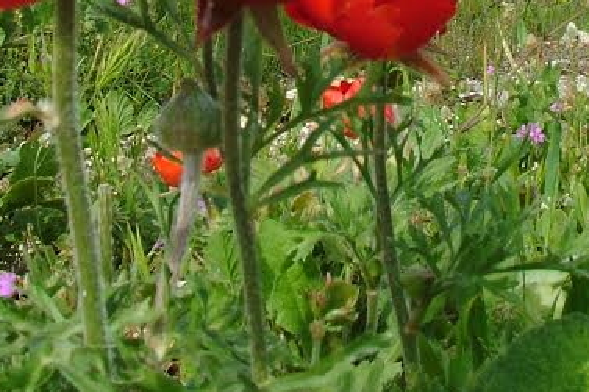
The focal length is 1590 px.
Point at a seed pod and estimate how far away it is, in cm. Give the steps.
Location: (189, 121)
Endpoints: (175, 152), (202, 89)
Apparent size = sqrt((202 - 175)^2 + (152 - 89)^2) = 69 px
Physical size ≈ 1.9 cm
Depth = focal length * physical size / apparent size = 1590 * 1.9 / 69 = 43.8 cm
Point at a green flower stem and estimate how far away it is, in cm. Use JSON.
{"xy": [85, 220], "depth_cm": 41.2}
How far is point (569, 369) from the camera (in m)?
0.488
